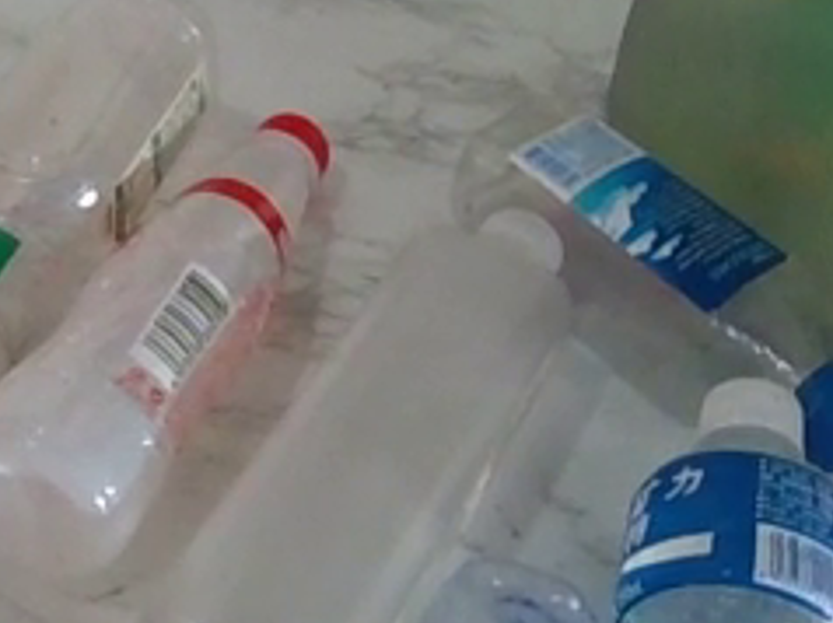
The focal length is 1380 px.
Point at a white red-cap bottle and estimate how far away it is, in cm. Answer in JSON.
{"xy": [64, 456], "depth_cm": 35.9}
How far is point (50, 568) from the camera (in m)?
0.379
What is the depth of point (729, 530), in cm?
35.9
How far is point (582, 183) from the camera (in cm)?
46.2
